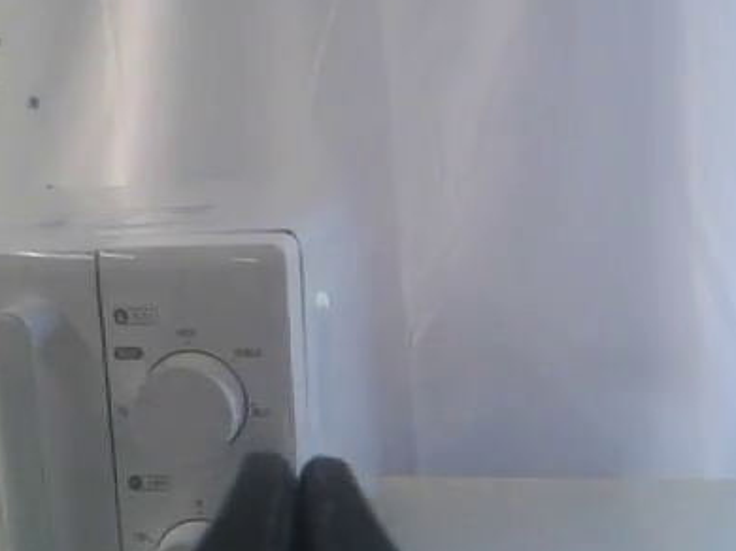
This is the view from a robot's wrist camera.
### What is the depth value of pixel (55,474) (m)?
0.380 meters.

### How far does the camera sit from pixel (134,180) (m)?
Somewhere near 0.821 meters.

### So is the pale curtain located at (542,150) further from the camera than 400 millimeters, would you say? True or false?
true

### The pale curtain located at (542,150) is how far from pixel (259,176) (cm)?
24.0 centimeters or so.

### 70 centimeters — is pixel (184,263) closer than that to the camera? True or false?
true

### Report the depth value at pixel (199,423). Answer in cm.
Pixel (199,423) sits about 37.9 centimeters away.

